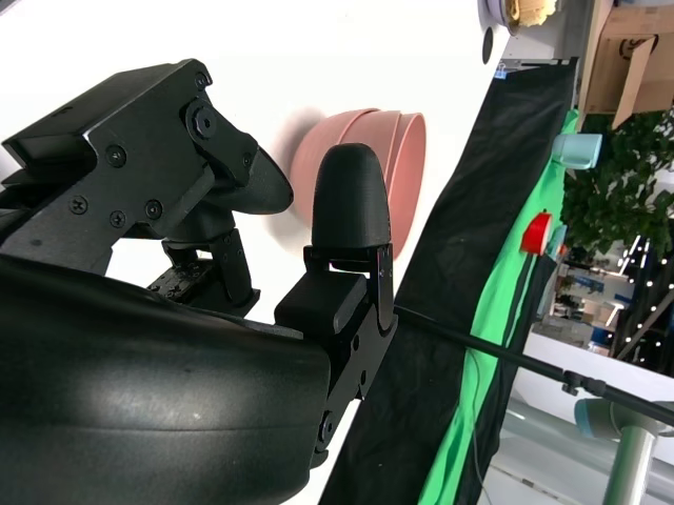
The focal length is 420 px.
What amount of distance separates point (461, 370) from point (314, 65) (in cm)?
65.7

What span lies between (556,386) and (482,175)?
1095 mm

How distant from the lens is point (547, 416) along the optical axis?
4.762 ft

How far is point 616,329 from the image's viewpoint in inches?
277.33

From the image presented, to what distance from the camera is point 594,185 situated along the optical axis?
11.035ft

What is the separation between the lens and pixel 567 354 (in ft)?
5.920

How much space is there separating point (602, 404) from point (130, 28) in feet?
4.621

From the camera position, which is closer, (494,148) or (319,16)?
(319,16)

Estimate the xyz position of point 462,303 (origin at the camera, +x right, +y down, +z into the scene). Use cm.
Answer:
(25.2, 9.9, 85.2)

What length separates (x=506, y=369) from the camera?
41.95 inches

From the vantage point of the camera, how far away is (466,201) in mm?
893

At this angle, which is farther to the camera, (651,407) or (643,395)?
(643,395)

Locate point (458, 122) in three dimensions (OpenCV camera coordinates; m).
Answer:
(0.192, -0.214, 0.669)

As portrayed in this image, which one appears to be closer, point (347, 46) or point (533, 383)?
point (347, 46)

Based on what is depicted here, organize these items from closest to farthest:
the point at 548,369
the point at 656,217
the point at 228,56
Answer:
the point at 228,56 < the point at 548,369 < the point at 656,217

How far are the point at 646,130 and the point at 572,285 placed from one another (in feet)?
14.534

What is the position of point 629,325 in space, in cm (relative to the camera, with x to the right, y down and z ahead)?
(478.6, 116.8, 679.7)

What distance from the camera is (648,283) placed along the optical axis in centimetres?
626.9

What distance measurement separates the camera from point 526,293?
119.3cm

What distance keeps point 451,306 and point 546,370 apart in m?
0.210

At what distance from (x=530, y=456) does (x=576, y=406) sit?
0.489m

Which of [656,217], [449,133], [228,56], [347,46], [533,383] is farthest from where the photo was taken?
[656,217]

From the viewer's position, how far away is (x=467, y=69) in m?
0.648
